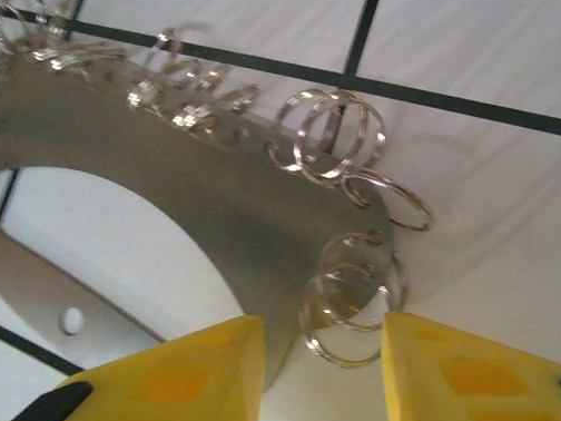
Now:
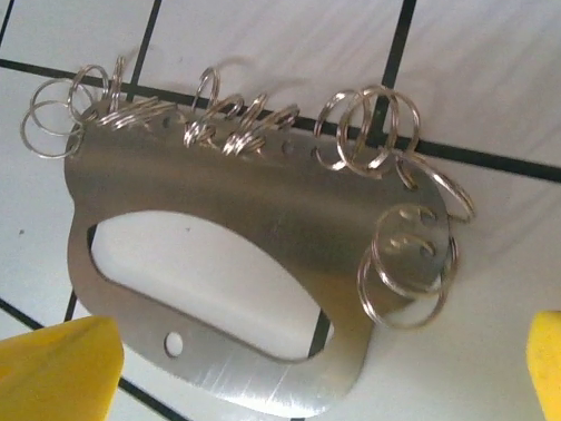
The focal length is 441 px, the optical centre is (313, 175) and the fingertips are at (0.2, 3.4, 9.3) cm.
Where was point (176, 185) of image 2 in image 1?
[108, 147]
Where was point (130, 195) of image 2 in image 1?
[52, 147]
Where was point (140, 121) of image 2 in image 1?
[79, 68]
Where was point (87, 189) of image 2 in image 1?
[1, 130]
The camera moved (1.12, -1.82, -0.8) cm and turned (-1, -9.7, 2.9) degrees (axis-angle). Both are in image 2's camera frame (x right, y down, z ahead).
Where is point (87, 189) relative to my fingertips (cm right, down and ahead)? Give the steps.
Same point in image 1: (1, 130)
Lens distortion: small
With the camera's turn undone = (1, 130) rotated by (1, 9.7, -2.9) degrees = (100, 139)
Parallax in y = 139 - 189 = -50 px
Pixels from centre = 139 - 175 = -36 px
Depth = (focal length * move down - pixels from centre * move ahead) / parallax = (441 * (-1.82) - (-36) * (-0.8)) / (-50) = (-802.62 - 28.8) / (-50) = -831.42 / (-50) = 16.6 cm
Right of the camera = (x - centre x) * depth / focal length = (87 - 313) * 16.6 / 441 = -8.5 cm
Down from the camera = (y - centre y) * depth / focal length = (189 - 175) * 16.6 / 441 = 0.5 cm
Offset = (right, down, depth) - fingertips = (-8.5, 0.5, 16.6) - (0.2, 3.4, 9.3) = (-8.7, -2.9, 7.3) cm
If I closed now, would that point be between the fingertips? no
